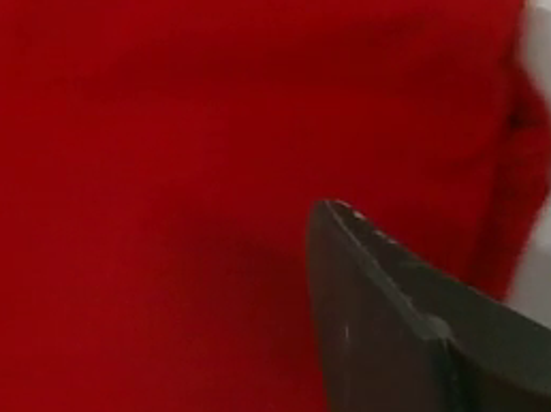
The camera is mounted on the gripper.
est. distance pixel (150, 5) to pixel (312, 56) (inches)	2.0
viewer distance to pixel (22, 45) (inches)	10.0
camera depth of pixel (285, 139) (inches)	9.0
pixel (150, 5) depth value (inches)	9.1
